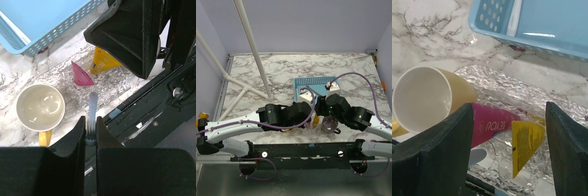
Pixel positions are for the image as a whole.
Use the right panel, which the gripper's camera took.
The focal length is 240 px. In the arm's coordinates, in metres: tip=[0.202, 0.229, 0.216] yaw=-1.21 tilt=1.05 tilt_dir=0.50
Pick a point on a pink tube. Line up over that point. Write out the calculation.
Pink tube: pixel (496, 123)
Spot straight below the gripper: (549, 112)
Offset right in the image ≈ -0.045 m
Offset up in the image ≈ -0.012 m
Image right, in the arm's axes = (cos(yaw), sin(yaw)) = (cos(-1.21), sin(-1.21)) = (0.353, -0.936)
Image up, in the arm's axes = (-sin(yaw), cos(yaw)) = (0.936, 0.353)
Move = offset right * image right + offset up * image up = -0.045 * (0.353, -0.936) + (-0.012) * (0.936, 0.353) = (-0.027, 0.038) m
New position = tip + move = (0.202, 0.229) + (-0.027, 0.038) = (0.175, 0.267) m
Length of the move = sqrt((-0.027)^2 + 0.038^2) = 0.047 m
Lined up before moving (within 0.02 m)? 0.047 >= 0.02, so no
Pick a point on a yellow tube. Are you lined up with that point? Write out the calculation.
Yellow tube: pixel (525, 143)
Spot straight below the gripper: (549, 112)
Offset right in the image ≈ -0.007 m
Offset up in the image ≈ -0.029 m
Image right, in the arm's axes = (cos(yaw), sin(yaw)) = (cos(-1.21), sin(-1.21)) = (0.353, -0.936)
Image up, in the arm's axes = (-sin(yaw), cos(yaw)) = (0.936, 0.353)
Move = offset right * image right + offset up * image up = -0.007 * (0.353, -0.936) + (-0.029) * (0.936, 0.353) = (-0.030, -0.004) m
New position = tip + move = (0.202, 0.229) + (-0.030, -0.004) = (0.172, 0.225) m
Length of the move = sqrt((-0.030)^2 + (-0.004)^2) = 0.030 m
Lined up (within 0.02 m)? 0.030 >= 0.02, so no
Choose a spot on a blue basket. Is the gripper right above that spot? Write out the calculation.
Blue basket: pixel (504, 23)
Spot straight below the gripper: (549, 112)
Offset right in the image ≈ -0.063 m
Offset up in the image ≈ 0.139 m
Image right, in the arm's axes = (cos(yaw), sin(yaw)) = (cos(-1.21), sin(-1.21)) = (0.353, -0.936)
Image up, in the arm's axes = (-sin(yaw), cos(yaw)) = (0.936, 0.353)
Move = offset right * image right + offset up * image up = -0.063 * (0.353, -0.936) + 0.139 * (0.936, 0.353) = (0.108, 0.108) m
New position = tip + move = (0.202, 0.229) + (0.108, 0.108) = (0.310, 0.337) m
Length of the move = sqrt(0.108^2 + 0.108^2) = 0.153 m
Lined up (within 0.02 m)? 0.153 >= 0.02, so no
